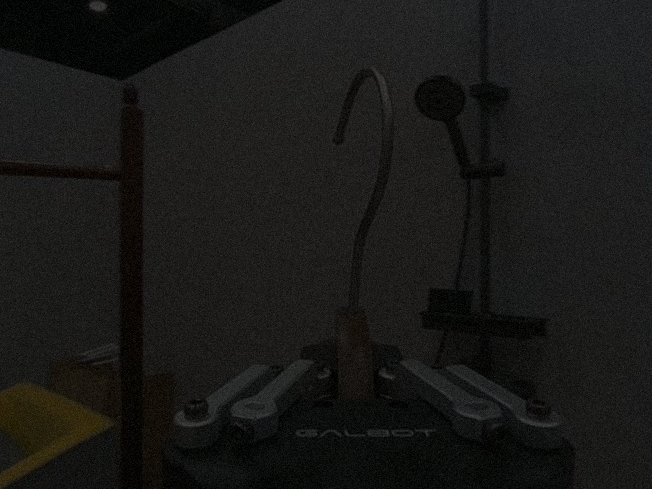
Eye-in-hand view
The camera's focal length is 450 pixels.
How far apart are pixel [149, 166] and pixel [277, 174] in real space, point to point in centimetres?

around 106 centimeters

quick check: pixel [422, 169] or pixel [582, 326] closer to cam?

pixel [582, 326]

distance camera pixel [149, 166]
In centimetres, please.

around 243 centimeters

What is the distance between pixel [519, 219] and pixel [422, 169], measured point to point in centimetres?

around 31 centimeters

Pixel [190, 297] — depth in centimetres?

around 211 centimeters

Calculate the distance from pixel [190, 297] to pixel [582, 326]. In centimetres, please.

around 162 centimeters

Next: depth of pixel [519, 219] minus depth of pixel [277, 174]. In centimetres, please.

around -60 centimeters

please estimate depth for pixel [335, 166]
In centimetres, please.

around 153 centimeters

